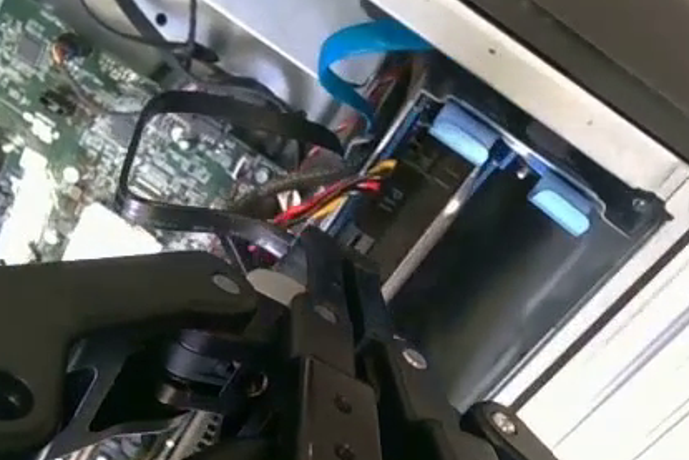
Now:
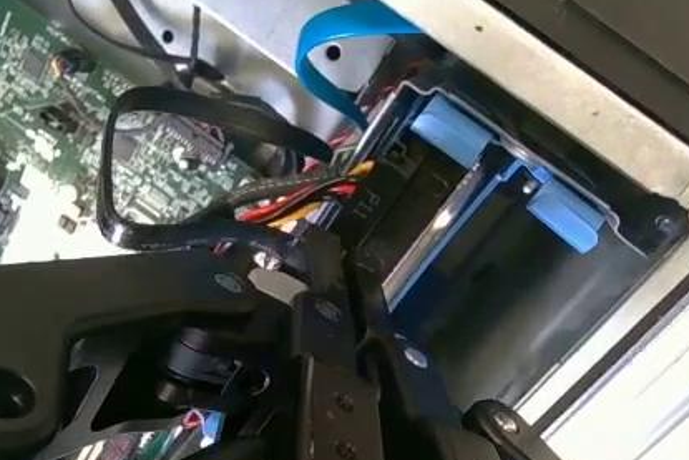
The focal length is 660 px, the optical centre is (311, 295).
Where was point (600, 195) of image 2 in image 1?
[589, 186]
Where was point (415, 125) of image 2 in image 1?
[431, 128]
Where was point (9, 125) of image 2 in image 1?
[5, 109]
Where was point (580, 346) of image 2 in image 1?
[573, 314]
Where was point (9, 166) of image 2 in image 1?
[5, 148]
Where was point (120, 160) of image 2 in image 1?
[121, 142]
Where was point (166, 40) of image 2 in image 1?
[160, 23]
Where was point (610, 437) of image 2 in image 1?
[582, 382]
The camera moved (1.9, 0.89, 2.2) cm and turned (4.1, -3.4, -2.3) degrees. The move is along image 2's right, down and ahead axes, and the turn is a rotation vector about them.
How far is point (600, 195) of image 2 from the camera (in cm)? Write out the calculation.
Match in image 1: (589, 186)
Lens distortion: small
Without the rotation = (589, 186) rotated by (-4.1, 3.4, 2.3) degrees = (637, 244)
Shift in y = 244 - 195 = 49 px
Pixels from centre = 244 - 295 = -51 px
Depth = (focal length × move down - pixels from centre × move ahead) / shift = (660 × 0.89 - (-51) × 2.2) / 49 = (587.4 - (-112.2)) / 49 = 699.6 / 49 = 14.3 cm
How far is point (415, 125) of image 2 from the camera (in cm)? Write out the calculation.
Match in image 1: (431, 128)
Lens distortion: small
Without the rotation = (431, 128) rotated by (-4.1, 3.4, 2.3) degrees = (475, 181)
Shift in x = 475 - 415 = 60 px
Pixels from centre = 475 - 311 = 164 px
Depth = (focal length × move right - pixels from centre × move ahead) / shift = (660 × 1.9 - 164 × 2.2) / 60 = (1254 - 360.8) / 60 = 893.2 / 60 = 14.9 cm
